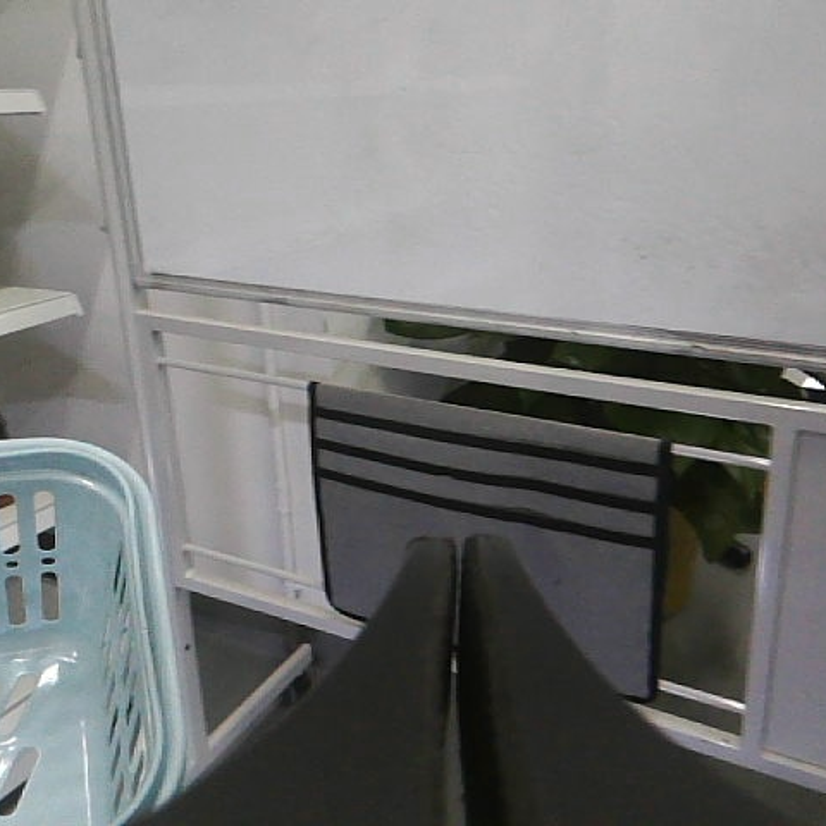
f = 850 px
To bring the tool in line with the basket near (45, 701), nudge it left.
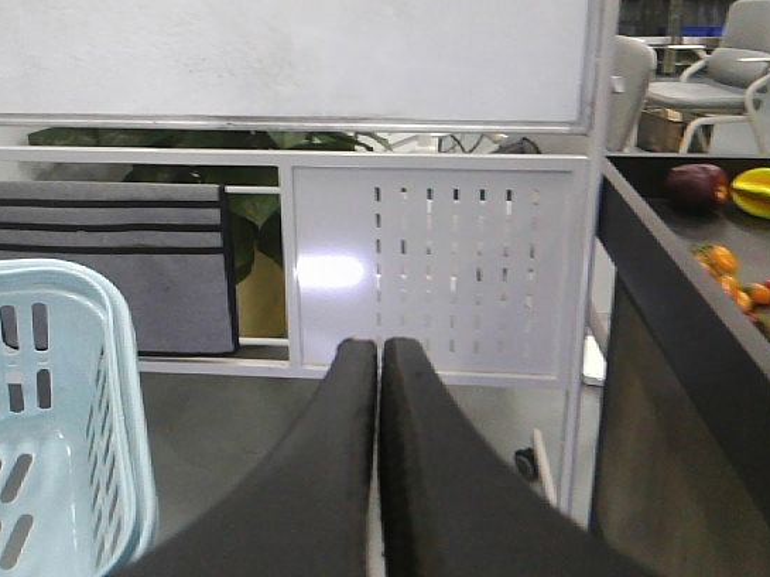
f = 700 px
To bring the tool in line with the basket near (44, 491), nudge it left.
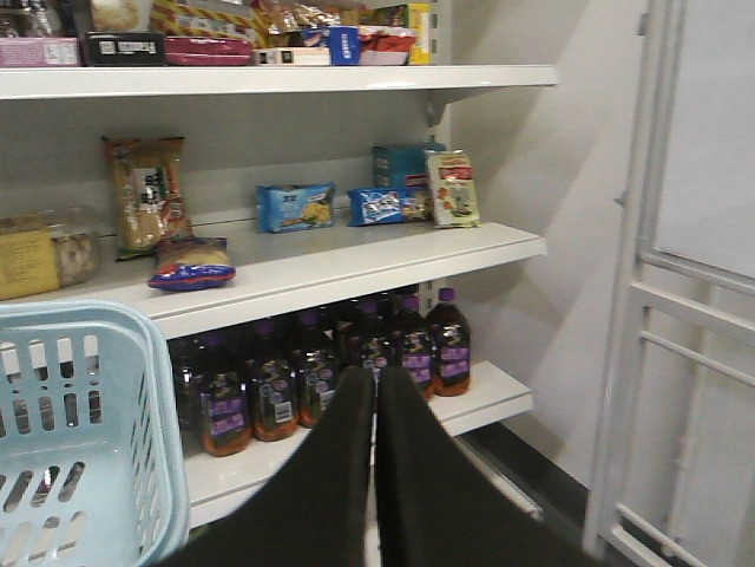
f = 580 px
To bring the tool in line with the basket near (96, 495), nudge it left.
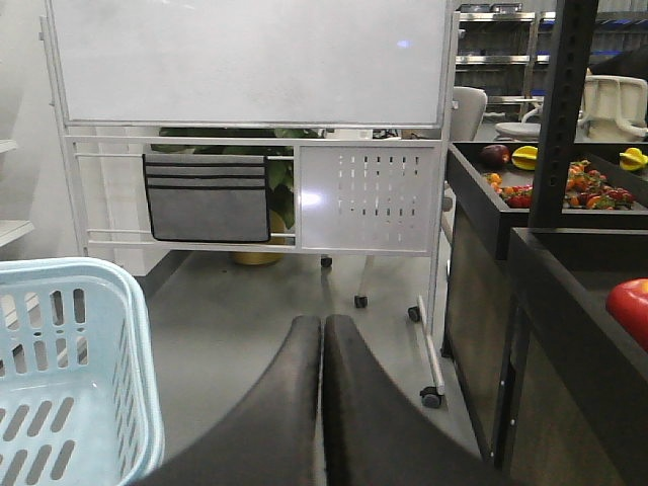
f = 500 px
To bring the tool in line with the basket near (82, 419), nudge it left.
